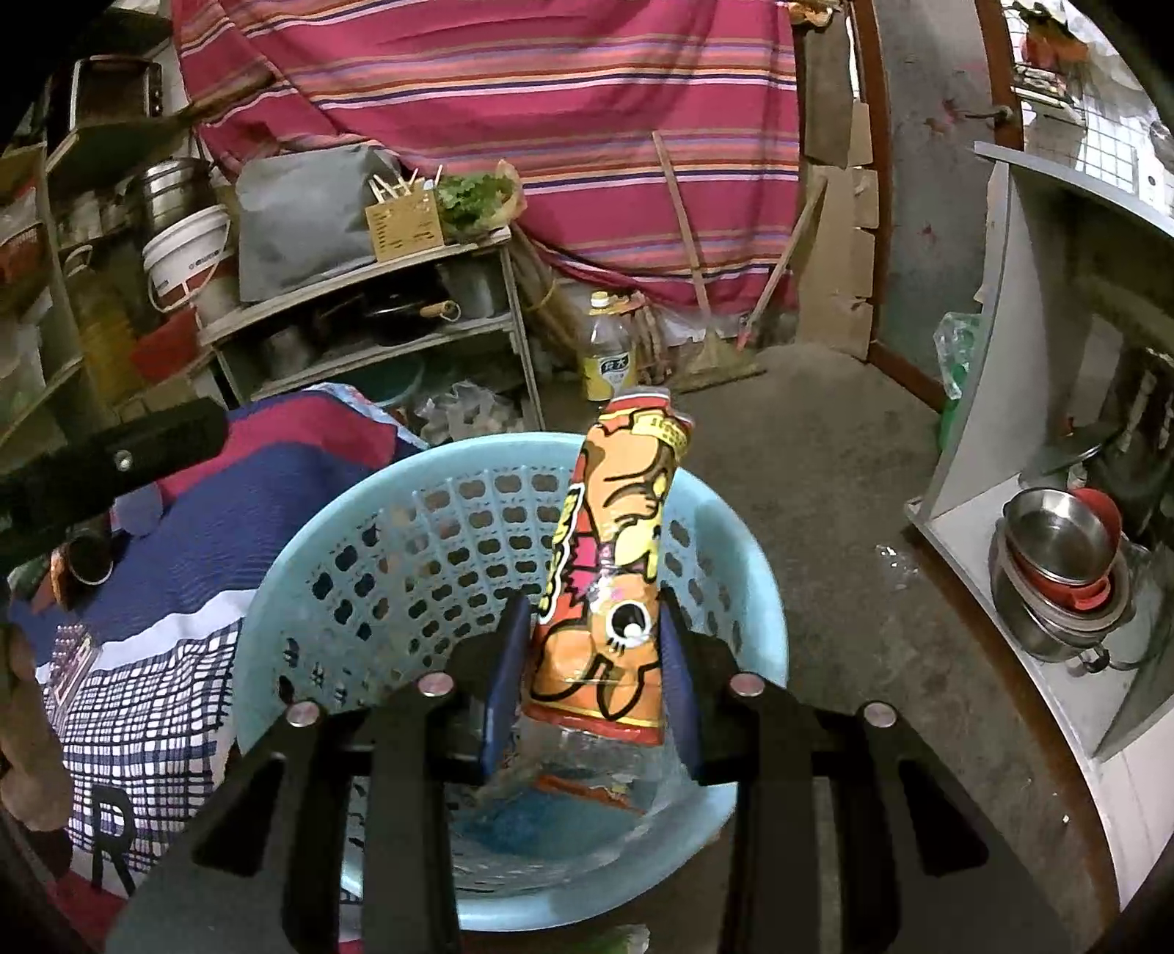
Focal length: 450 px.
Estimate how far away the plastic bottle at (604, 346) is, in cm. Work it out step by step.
Physical span ≈ 13.6 cm
Opposite edges: (582, 346), (632, 346)
Apparent span = 632 − 582 = 50 px
Distance from the camera = focal length × physical span ÷ apparent span = 450 × 13.6 ÷ 50 = 122.4 cm
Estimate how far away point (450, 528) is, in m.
0.286
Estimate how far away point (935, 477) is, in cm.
58.0
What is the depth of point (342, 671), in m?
0.223
